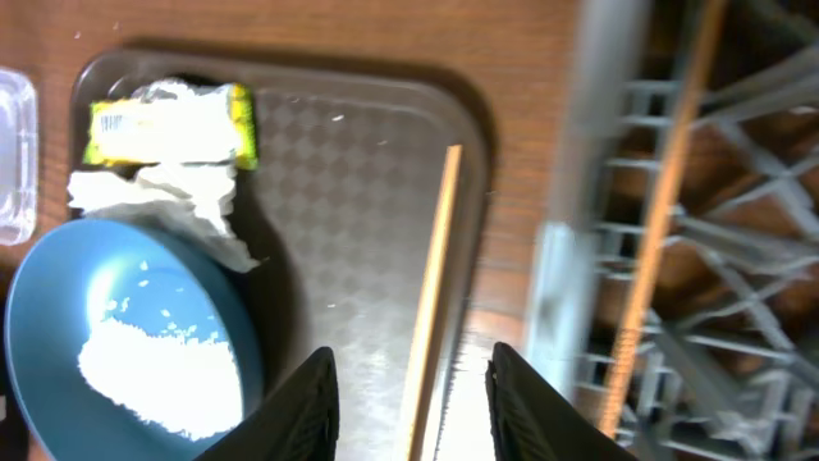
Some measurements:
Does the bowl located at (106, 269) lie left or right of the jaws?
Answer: Left.
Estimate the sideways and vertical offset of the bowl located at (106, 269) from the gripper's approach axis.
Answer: 21.7 cm left / 7.9 cm down.
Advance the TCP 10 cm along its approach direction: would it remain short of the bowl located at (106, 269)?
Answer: Yes.
